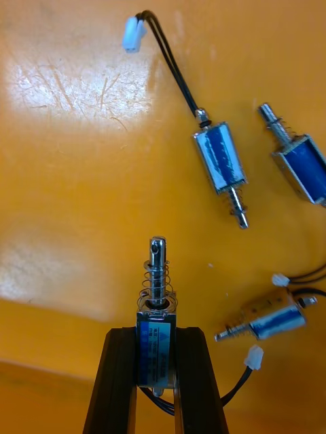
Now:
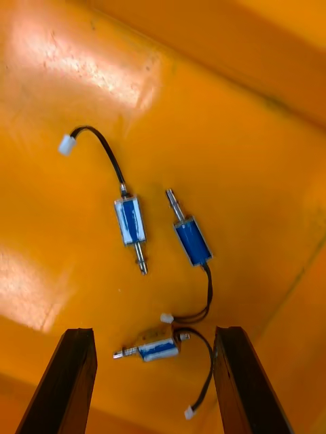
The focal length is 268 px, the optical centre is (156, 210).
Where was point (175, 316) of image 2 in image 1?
[289, 276]
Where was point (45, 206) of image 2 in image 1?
[99, 166]
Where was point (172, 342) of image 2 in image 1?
[295, 309]
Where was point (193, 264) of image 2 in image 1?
[315, 200]
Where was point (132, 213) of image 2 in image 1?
[221, 145]
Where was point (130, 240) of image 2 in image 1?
[223, 183]
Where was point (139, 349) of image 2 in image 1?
[251, 325]
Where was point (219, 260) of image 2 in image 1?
out of view
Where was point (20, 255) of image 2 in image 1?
[81, 236]
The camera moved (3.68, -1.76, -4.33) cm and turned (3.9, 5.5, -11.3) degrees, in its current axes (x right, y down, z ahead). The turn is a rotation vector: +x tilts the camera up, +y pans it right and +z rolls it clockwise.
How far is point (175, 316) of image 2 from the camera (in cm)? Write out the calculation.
Same point in image 1: (289, 276)
Lens distortion: small
Without the rotation = (289, 276) rotated by (-3.9, -5.5, 11.3) degrees = (244, 315)
Parallax in x = 244 - 175 = 69 px
Pixels from centre = 244 - 156 = 88 px
Depth = (focal length · move right - pixels from centre · move ahead) / parallax = (268 · 3.68 - 88 · (-4.33)) / 69 = (986.24 - (-381.04)) / 69 = 1367.28 / 69 = 19.8 cm
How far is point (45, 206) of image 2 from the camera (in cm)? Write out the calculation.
Same point in image 1: (99, 166)
Lens distortion: small
Without the rotation = (99, 166) rotated by (-3.9, -5.5, 11.3) degrees = (81, 171)
Parallax in x = 81 - 45 = 36 px
Pixels from centre = 81 - 156 = -75 px
Depth = (focal length · move right - pixels from centre · move ahead) / parallax = (268 · 3.68 - (-75) · (-4.33)) / 36 = (986.24 - 324.75) / 36 = 661.49 / 36 = 18.4 cm
